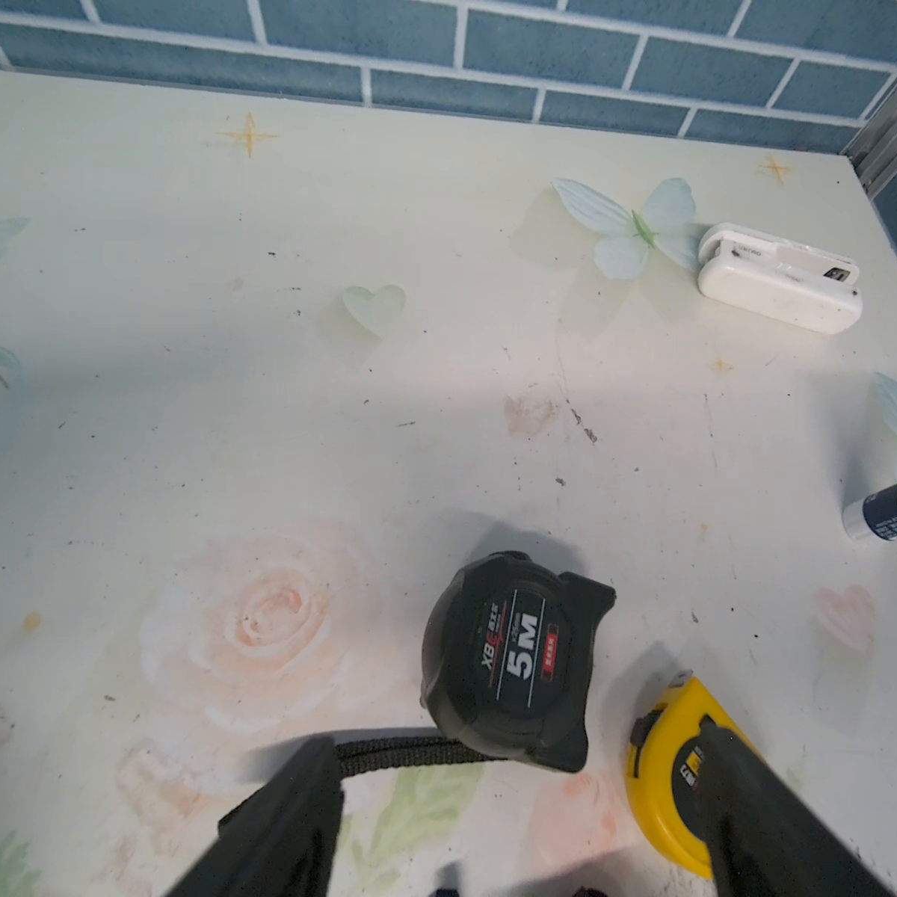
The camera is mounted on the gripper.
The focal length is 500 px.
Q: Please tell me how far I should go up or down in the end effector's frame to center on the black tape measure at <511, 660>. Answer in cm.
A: Down 5.7 cm
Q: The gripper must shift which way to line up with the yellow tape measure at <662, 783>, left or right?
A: Right
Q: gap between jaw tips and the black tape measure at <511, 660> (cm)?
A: 9.5 cm
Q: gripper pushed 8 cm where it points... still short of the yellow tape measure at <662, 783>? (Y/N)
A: N
